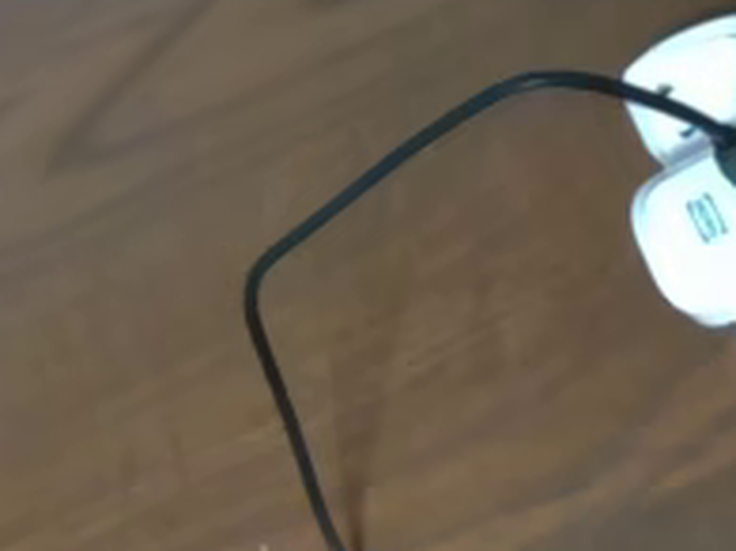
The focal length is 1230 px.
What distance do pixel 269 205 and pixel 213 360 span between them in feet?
0.221

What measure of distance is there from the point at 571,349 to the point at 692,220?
9.0 centimetres

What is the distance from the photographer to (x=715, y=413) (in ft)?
1.384

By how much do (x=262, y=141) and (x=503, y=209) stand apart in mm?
119

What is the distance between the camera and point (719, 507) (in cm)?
41.3

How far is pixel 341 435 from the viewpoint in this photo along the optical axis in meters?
0.488

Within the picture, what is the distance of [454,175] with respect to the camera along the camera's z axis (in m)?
0.496

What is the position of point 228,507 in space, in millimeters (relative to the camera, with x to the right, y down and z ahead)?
(-50, 89, 503)

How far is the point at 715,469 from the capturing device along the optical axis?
1.367 ft

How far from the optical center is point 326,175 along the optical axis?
0.524m

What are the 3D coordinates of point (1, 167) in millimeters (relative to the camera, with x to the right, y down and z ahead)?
(-162, -51, 605)

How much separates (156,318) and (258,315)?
0.048m

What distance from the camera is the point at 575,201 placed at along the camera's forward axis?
0.468 m

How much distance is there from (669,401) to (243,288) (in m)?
0.187

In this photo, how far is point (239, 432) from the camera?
0.509 m

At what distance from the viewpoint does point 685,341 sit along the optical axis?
433mm

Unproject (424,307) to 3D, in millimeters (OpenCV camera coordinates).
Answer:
(24, 12, 487)

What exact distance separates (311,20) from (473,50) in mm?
82
